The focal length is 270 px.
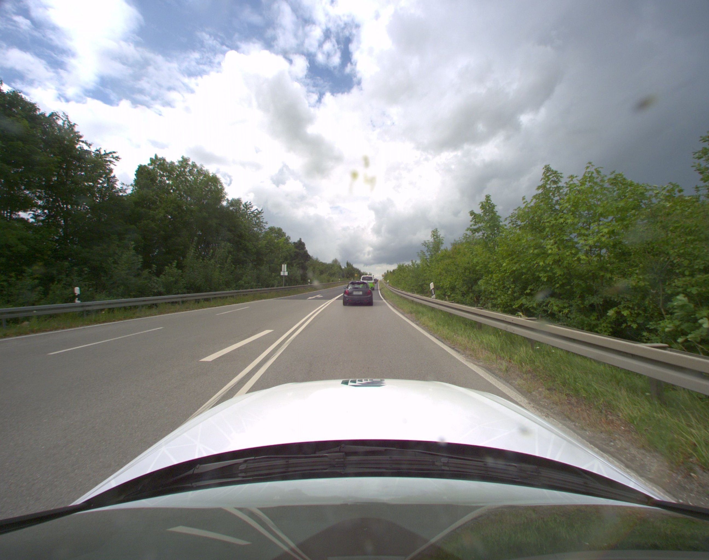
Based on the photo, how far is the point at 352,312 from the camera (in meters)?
12.2

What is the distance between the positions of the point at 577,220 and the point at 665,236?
1768mm

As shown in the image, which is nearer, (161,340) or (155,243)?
(161,340)

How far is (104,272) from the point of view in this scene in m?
14.9

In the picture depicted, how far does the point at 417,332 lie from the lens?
7.39m

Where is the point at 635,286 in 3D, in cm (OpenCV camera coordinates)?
(564, 17, 542)

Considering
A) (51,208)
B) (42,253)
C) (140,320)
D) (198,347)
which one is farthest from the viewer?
(51,208)

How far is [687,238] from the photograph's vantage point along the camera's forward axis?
3.85 metres

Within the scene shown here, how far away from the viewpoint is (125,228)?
16.7 m

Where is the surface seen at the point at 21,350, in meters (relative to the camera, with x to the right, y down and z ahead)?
(-7.87, 1.66, 6.17)

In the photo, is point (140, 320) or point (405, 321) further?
point (140, 320)

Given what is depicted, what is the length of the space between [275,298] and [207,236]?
9.43m

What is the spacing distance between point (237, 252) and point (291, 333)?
84.2ft

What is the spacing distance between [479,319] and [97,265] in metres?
18.6

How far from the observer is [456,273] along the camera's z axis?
11.9 meters

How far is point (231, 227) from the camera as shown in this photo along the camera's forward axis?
2532cm

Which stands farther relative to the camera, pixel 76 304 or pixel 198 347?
pixel 76 304

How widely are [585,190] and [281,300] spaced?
1735 cm

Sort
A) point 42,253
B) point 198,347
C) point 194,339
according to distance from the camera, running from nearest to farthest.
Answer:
point 198,347, point 194,339, point 42,253

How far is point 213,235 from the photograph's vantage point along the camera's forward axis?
24.2m

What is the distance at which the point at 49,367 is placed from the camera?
4980 millimetres

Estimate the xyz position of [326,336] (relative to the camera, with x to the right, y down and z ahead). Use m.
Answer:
(-0.88, 1.53, 7.08)

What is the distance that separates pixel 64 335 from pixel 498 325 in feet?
39.2
